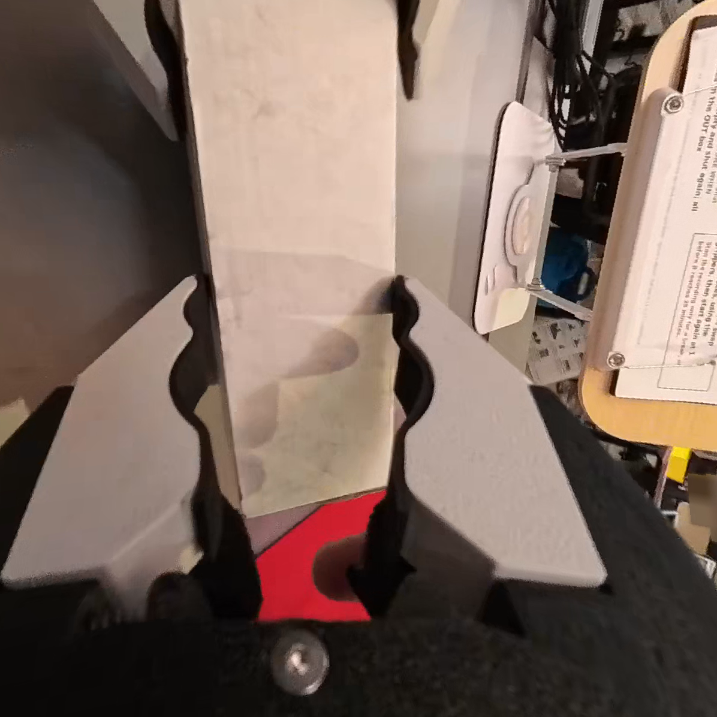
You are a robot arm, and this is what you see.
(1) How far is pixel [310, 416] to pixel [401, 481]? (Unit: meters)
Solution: 0.075 m.
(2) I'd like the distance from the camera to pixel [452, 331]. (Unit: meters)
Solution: 0.109 m.
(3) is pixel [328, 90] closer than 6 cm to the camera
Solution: No.
